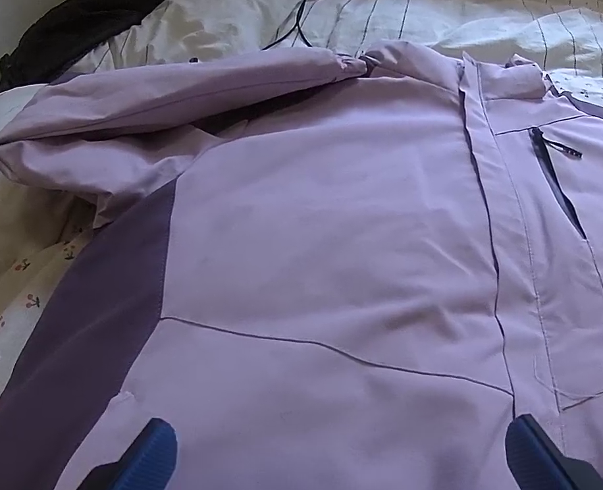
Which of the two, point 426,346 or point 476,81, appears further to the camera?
point 476,81

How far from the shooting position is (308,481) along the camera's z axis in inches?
5.15

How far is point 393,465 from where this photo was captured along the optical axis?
13.1cm

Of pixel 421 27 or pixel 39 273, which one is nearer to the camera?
pixel 39 273

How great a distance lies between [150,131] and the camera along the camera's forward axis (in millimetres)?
309

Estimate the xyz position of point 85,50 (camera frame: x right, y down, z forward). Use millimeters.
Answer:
(-351, -326, 538)

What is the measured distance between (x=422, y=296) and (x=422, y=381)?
0.159ft

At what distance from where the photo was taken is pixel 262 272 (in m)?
0.216

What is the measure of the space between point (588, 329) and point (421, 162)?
0.539ft

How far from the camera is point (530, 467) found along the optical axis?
83 mm

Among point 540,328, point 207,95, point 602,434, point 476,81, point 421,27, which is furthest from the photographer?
point 421,27

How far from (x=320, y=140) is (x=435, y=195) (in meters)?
0.103

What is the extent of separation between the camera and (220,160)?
11.55 inches

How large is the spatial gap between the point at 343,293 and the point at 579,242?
0.509ft

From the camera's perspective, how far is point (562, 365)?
158 mm

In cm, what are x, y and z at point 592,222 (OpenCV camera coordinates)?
(19.3, -2.2, 22.3)

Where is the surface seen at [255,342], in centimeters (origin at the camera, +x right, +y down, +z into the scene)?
(-2.1, 4.4, 18.3)

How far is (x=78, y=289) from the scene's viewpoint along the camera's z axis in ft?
0.723

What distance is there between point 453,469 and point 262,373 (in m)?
0.089

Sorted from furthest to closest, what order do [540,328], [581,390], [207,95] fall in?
[207,95], [540,328], [581,390]

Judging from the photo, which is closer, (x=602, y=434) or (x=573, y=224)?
(x=602, y=434)

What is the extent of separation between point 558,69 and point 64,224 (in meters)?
0.679

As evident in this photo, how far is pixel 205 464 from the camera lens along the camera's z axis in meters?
0.138
